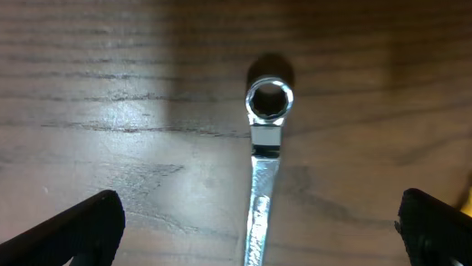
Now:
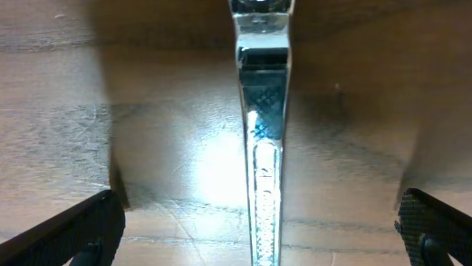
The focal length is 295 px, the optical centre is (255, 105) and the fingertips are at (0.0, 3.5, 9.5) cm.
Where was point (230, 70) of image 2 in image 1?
[241, 149]
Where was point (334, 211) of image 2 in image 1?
[300, 239]
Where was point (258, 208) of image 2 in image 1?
[252, 235]
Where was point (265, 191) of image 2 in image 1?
[257, 225]
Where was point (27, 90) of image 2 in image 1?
[110, 153]
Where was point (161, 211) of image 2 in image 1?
[182, 235]
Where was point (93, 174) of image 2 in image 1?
[141, 208]
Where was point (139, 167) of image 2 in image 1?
[172, 205]
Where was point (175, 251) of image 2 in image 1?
[185, 265]
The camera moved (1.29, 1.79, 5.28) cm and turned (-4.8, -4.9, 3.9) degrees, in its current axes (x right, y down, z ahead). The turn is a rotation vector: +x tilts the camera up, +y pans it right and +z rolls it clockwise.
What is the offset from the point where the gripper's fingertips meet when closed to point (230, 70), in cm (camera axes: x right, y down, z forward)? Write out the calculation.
Match in image 1: (241, 149)
Lens distortion: small
Without the rotation = (241, 149) rotated by (4.8, 4.9, -3.9) degrees = (268, 124)
Parallax in y = 124 - 70 = 54 px
Pixels from centre = 124 - 105 = 19 px
Depth = (focal length * move down - pixels from centre * move ahead) / parallax = (295 * 1.79 - 19 * 5.28) / 54 = (528.05 - 100.32) / 54 = 427.73 / 54 = 7.9 cm
Right of the camera = (x - centre x) * depth / focal length = (230 - 255) * 7.9 / 295 = -0.7 cm
Down from the camera = (y - centre y) * depth / focal length = (70 - 105) * 7.9 / 295 = -0.9 cm
Offset = (right, down, depth) - fingertips = (-0.7, -0.9, 7.9) - (0.0, 3.5, 9.5) = (-0.7, -4.4, -1.6) cm
Would closing now pinch that exact spot? no
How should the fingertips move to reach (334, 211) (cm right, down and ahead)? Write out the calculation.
Match in image 1: (300, 239)
Lens distortion: small
Without the rotation = (300, 239) rotated by (4.8, 4.9, -3.9) degrees = (332, 208)
Parallax in y = 208 - 211 = -3 px, too small to triangulate
Estimated depth ~ 10.2 cm
Right of the camera = (x - centre x) * depth / focal length = (334 - 255) * 10.2 / 295 = 2.7 cm
Down from the camera = (y - centre y) * depth / focal length = (211 - 105) * 10.2 / 295 = 3.7 cm
Offset = (right, down, depth) - fingertips = (2.7, 3.7, 10.2) - (0.0, 3.5, 9.5) = (2.7, 0.2, 0.7) cm
Would closing now pinch that exact spot? maybe
